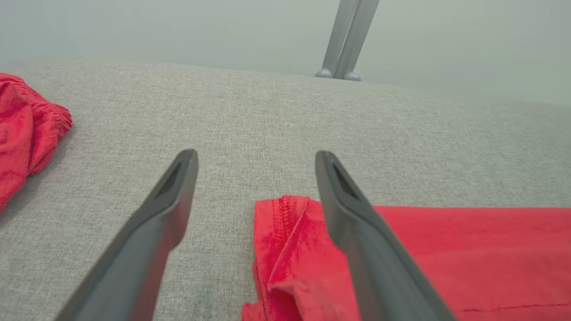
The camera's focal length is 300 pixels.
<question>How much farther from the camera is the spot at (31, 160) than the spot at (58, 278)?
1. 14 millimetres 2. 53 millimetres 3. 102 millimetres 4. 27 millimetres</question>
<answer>4</answer>
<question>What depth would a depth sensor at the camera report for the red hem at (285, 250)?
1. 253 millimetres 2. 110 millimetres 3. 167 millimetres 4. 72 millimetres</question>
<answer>3</answer>
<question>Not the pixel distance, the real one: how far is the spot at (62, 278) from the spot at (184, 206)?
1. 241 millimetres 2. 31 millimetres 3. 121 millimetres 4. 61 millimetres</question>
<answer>3</answer>
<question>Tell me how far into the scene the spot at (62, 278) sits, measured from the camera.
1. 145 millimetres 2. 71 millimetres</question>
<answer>1</answer>
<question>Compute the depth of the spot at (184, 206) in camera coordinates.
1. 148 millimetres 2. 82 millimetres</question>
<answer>2</answer>
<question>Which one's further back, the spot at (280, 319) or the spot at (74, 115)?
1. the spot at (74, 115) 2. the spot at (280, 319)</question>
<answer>1</answer>
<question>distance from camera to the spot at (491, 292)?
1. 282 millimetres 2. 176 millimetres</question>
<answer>2</answer>
